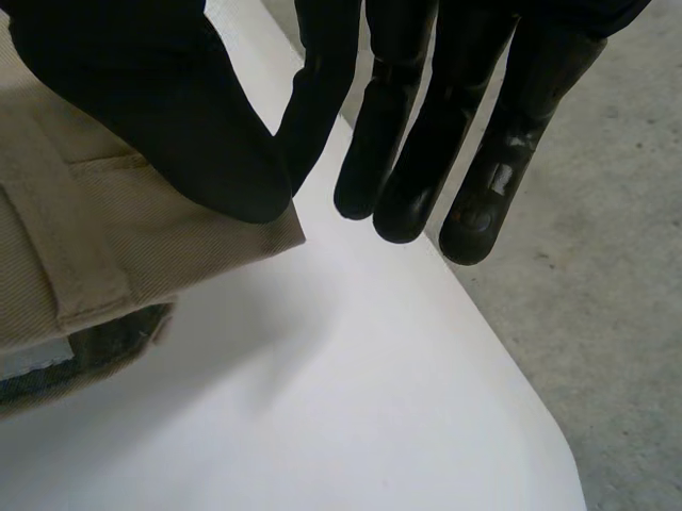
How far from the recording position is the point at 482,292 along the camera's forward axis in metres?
0.576

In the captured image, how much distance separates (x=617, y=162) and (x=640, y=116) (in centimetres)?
5.4

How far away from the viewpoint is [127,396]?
5.18 inches

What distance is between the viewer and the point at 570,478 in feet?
1.600

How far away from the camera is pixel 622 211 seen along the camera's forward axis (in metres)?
0.497

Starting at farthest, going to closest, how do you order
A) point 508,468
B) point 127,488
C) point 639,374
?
point 639,374
point 508,468
point 127,488

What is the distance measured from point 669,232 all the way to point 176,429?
0.566 meters

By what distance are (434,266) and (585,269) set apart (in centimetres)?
19.0

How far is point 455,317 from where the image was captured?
48.9 centimetres

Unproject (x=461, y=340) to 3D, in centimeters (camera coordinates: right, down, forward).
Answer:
(13.9, 9.8, 46.6)

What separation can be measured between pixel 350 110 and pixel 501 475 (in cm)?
47.3

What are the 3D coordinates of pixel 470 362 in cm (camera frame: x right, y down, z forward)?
(14.4, 11.9, 45.2)

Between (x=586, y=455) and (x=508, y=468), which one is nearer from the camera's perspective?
(x=508, y=468)

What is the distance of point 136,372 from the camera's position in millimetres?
139

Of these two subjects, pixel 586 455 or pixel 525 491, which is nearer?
pixel 525 491

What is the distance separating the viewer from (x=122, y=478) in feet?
0.383

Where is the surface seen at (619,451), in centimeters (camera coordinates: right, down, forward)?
(37.4, 26.5, 55.0)

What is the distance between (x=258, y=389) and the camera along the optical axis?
0.572ft

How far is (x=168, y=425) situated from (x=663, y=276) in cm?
57.0

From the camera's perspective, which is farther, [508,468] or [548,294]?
[548,294]

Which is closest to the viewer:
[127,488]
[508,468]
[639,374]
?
[127,488]

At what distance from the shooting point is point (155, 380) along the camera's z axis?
142 millimetres

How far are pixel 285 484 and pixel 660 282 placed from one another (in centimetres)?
53.0
